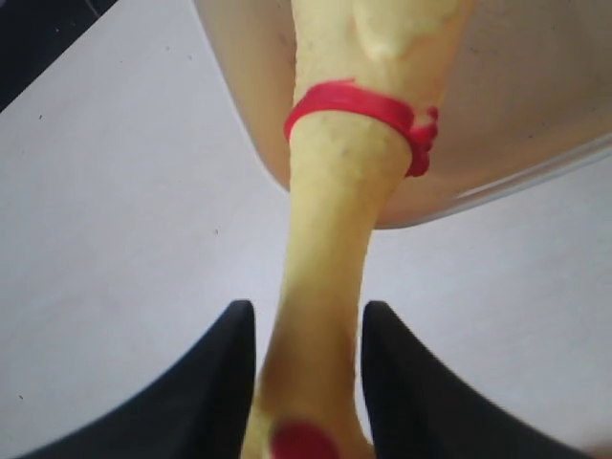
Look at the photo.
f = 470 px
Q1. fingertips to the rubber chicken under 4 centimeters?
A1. yes

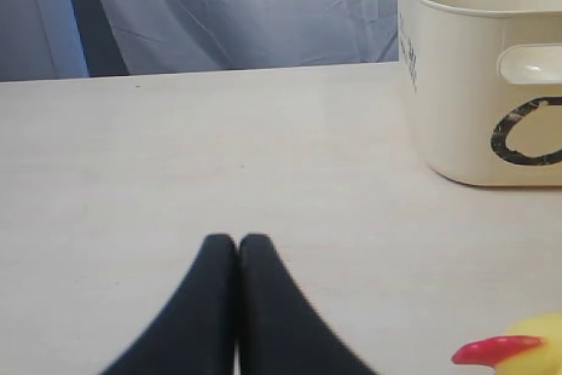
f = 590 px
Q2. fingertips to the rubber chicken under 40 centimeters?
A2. yes

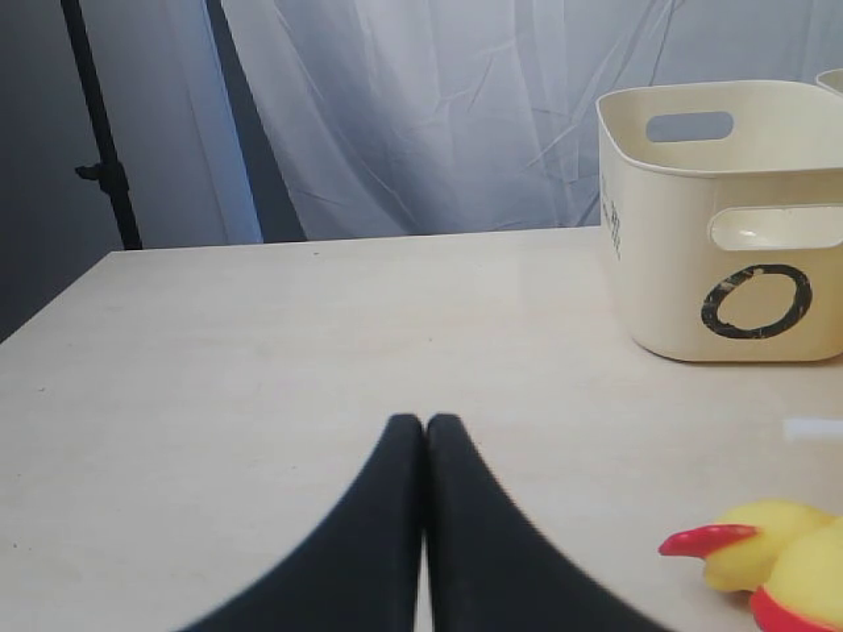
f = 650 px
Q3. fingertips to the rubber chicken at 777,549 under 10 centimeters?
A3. no

